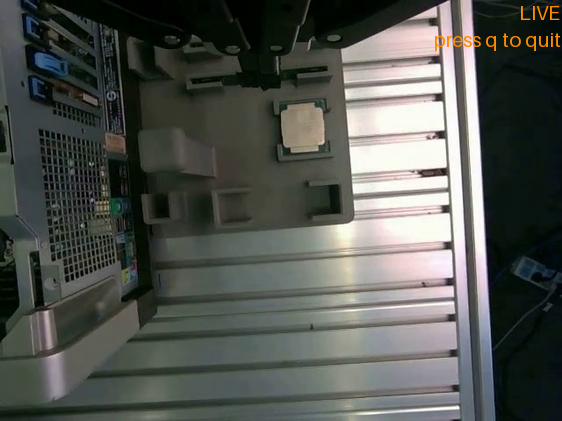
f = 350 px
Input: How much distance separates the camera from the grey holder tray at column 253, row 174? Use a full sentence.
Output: The camera is 14.5 in from the grey holder tray at column 253, row 174.
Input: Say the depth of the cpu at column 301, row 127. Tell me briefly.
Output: About 13.8 in from the camera.
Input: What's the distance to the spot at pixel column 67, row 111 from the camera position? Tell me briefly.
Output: That's 10.5 in.
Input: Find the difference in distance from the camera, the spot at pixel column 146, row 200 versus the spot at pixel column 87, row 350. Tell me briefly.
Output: Looks like 3.5 in.
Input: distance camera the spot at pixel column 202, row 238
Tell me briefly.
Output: 14.8 in.
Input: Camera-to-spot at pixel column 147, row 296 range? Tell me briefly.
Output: Close to 13.8 in.
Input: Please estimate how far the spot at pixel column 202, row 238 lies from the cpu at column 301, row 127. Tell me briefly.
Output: Straight line: 6.2 in.
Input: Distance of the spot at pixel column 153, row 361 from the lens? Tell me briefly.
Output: I'd say 15.1 in.
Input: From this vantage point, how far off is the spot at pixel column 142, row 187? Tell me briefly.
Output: 14.4 in.
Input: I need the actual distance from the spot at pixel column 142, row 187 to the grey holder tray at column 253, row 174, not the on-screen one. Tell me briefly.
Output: About 4.6 in, straight-line.
